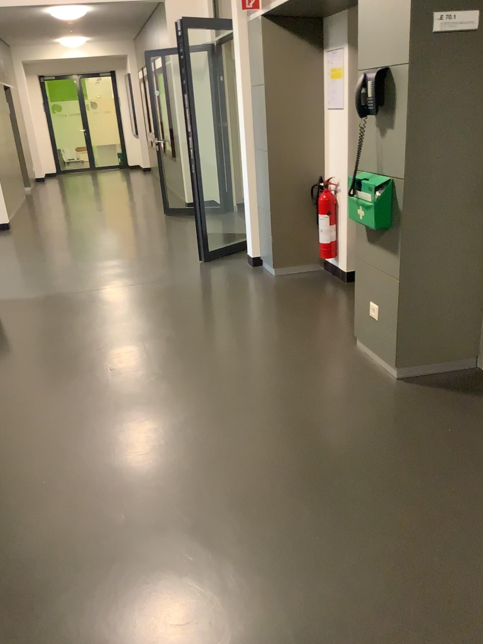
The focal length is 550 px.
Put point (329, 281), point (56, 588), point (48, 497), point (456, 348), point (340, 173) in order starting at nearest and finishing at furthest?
1. point (56, 588)
2. point (48, 497)
3. point (456, 348)
4. point (340, 173)
5. point (329, 281)

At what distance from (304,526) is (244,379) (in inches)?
48.2

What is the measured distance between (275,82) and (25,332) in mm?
2761

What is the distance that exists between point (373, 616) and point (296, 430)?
1055 mm

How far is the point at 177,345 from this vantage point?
3.68m

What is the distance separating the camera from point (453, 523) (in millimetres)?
2018

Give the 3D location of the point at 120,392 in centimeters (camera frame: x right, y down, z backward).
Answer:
(-69, 40, -312)

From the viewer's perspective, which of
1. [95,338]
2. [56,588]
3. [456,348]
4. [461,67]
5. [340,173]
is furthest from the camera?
[340,173]

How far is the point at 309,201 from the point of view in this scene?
4.83 meters

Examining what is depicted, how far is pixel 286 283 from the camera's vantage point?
188 inches

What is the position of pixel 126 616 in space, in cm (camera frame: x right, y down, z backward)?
(-36, 93, -174)

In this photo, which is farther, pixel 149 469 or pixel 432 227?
pixel 432 227

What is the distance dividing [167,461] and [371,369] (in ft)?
4.42

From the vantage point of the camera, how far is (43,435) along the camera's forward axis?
2.74m

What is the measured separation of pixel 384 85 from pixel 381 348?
1.39 m

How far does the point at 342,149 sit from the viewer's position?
4357 mm

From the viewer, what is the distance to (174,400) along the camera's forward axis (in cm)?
301

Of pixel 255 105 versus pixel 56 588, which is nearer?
pixel 56 588

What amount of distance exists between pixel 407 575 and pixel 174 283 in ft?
11.6

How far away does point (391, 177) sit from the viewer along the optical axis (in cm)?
275

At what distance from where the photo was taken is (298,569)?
6.12ft

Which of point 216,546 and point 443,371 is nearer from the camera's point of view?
point 216,546

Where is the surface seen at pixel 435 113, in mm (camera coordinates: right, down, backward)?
(902, -968, -2547)
